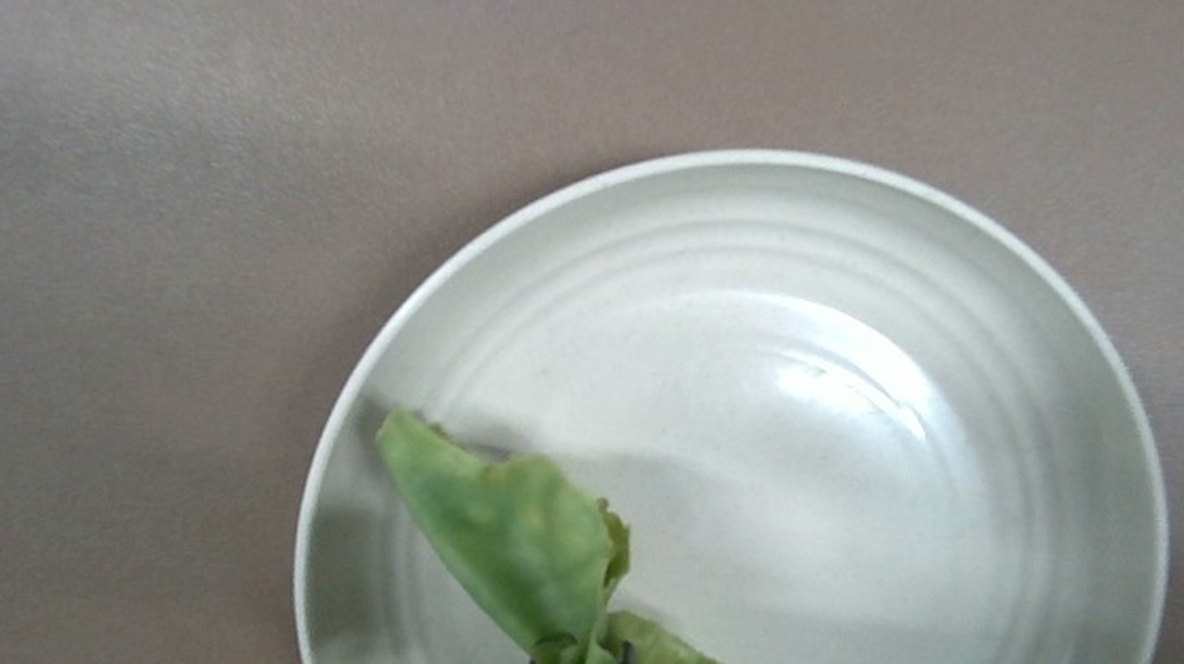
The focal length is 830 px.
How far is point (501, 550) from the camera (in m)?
0.150
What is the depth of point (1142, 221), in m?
0.201
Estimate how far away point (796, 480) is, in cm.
20.0
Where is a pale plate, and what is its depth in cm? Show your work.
Pixel: (862, 427)
Endpoints: (332, 416), (1163, 556)
Size in pixels = sqrt((1163 - 332)^2 + (556 - 416)^2) = 843 px
True size ≈ 18.9 cm
Depth = focal length * true size / size in pixels = 830 * 18.9 / 843 = 18.6 cm
